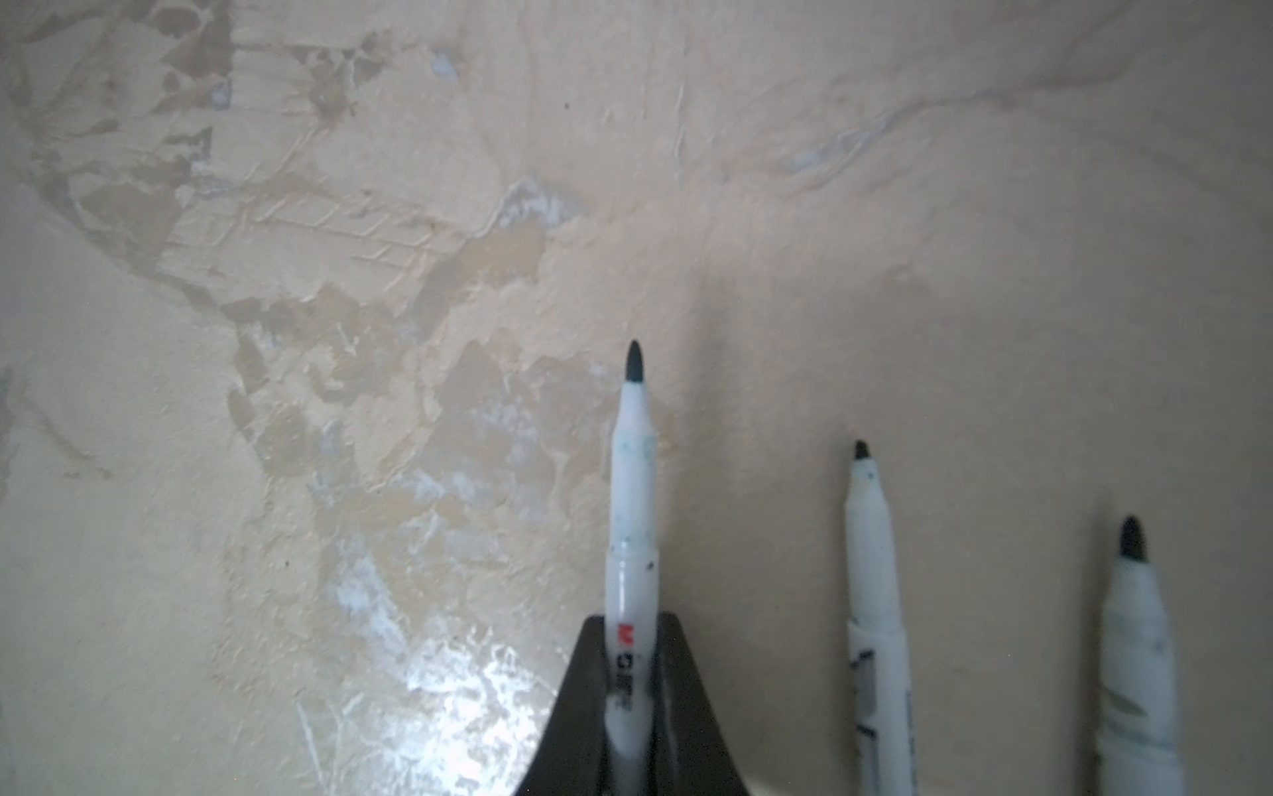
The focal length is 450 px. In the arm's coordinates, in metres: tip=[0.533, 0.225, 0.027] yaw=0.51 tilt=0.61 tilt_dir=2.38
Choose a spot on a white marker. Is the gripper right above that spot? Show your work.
White marker: at (625, 670)
Going straight down, the gripper lands at: (624, 648)
Offset right in the picture ~ 0.004 m
Offset up in the picture ~ 0.003 m
Picture right, in the arm's axes = (cos(yaw), sin(yaw)) = (cos(0.51), sin(0.51)) = (0.873, 0.488)
Picture up, in the arm's axes = (-sin(yaw), cos(yaw)) = (-0.488, 0.873)
Move = offset right * picture right + offset up * picture up = 0.004 * (0.873, 0.488) + 0.003 * (-0.488, 0.873) = (0.002, 0.005) m
New position = tip + move = (0.533, 0.225) + (0.002, 0.005) = (0.535, 0.230) m
Distance to move = sqrt(0.002**2 + 0.005**2) = 0.005 m
Lined up (within 0.02 m)? 0.005 < 0.02, so yes
